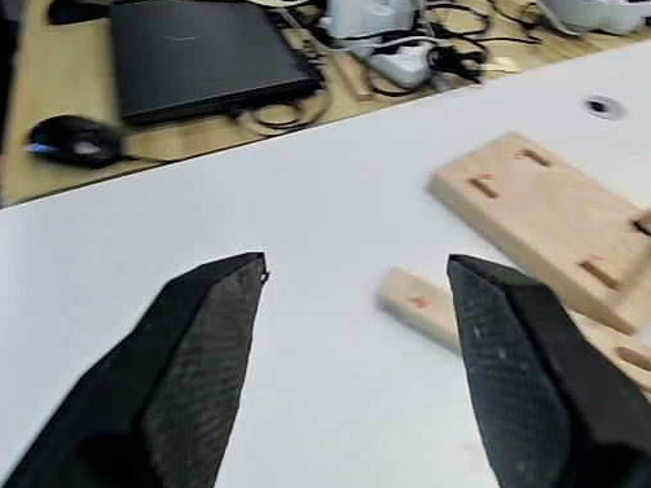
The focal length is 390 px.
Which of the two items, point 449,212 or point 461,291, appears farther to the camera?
point 449,212

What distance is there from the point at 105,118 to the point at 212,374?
552mm

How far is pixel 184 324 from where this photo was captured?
6.7cm

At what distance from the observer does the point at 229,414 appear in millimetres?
82

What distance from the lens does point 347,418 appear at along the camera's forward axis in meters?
0.284

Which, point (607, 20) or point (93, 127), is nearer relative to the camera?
point (93, 127)

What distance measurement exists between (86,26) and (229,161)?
1.443 feet

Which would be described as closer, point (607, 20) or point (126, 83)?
point (126, 83)

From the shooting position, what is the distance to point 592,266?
34.3 cm

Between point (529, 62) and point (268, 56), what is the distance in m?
0.434

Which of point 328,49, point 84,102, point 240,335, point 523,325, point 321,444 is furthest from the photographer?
point 328,49

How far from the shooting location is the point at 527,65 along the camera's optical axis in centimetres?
64.6

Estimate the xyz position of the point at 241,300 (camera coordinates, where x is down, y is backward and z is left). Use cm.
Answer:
(1.3, -8.8, 1.8)

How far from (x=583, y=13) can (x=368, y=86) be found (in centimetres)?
41.4

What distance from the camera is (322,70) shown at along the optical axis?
61.5cm

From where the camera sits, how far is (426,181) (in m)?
0.451

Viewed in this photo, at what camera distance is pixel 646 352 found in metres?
0.291

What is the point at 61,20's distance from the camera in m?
0.692

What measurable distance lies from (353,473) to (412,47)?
0.572m

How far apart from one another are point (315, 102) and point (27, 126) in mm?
355

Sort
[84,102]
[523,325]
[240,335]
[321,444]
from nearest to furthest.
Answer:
[523,325] → [240,335] → [321,444] → [84,102]

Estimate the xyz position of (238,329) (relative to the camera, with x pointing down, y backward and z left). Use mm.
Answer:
(19, -87, 19)

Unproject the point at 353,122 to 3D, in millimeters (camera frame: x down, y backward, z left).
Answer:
(-161, -523, -39)
